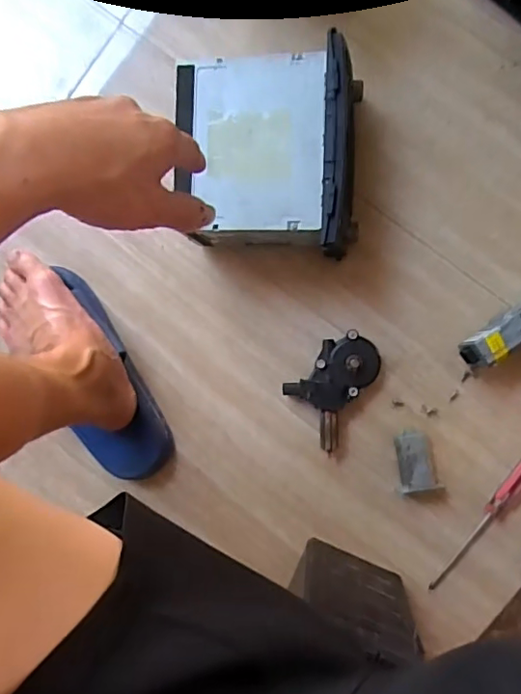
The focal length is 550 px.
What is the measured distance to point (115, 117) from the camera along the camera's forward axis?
29.5 centimetres

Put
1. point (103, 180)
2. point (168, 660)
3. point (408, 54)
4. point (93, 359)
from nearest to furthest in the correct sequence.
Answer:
point (103, 180), point (168, 660), point (93, 359), point (408, 54)

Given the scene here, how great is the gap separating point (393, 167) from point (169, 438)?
418 mm

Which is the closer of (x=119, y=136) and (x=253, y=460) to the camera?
(x=119, y=136)

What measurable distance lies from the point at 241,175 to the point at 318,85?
11.4 cm

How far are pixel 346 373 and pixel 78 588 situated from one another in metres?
0.39

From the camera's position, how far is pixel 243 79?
0.55 metres

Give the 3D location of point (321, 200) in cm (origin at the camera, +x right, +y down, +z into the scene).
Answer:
(6.0, -14.4, 53.9)

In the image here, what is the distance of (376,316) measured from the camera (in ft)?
2.14

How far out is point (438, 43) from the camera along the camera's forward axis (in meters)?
0.63

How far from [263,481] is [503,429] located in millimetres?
289

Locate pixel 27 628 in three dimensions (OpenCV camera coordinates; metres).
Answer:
(-0.122, 0.147, 0.287)

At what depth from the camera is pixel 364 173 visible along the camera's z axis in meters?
0.63

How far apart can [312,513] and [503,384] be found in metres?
0.27

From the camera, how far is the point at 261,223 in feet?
1.84

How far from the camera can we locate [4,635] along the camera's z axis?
279 millimetres

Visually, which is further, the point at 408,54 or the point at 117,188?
the point at 408,54

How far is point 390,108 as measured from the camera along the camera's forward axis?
0.63 meters

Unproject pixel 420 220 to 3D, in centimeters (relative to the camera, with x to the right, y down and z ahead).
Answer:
(18.4, -14.6, 63.3)

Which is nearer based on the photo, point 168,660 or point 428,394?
point 168,660

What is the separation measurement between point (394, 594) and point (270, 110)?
0.53 metres

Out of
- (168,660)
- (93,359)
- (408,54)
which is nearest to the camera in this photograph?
(168,660)

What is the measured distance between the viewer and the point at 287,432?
0.66m
